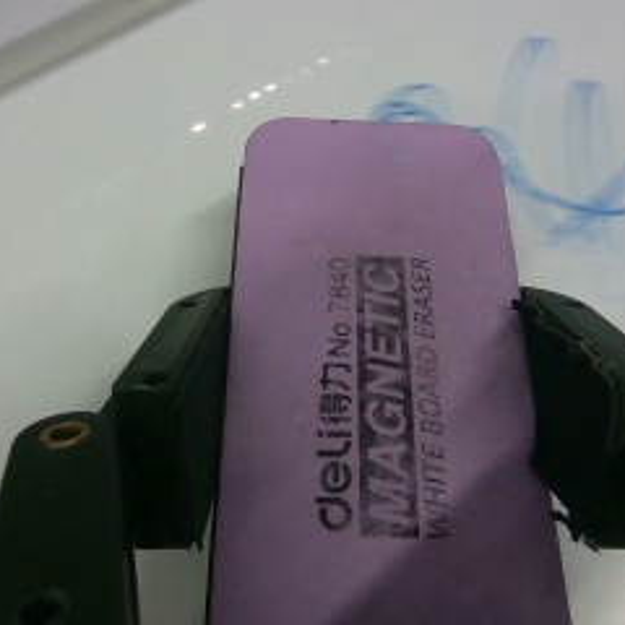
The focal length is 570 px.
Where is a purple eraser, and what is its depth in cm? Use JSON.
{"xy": [386, 527], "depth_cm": 7.5}
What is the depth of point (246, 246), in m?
0.09
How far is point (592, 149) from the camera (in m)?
0.15
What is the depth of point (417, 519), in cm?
7.6
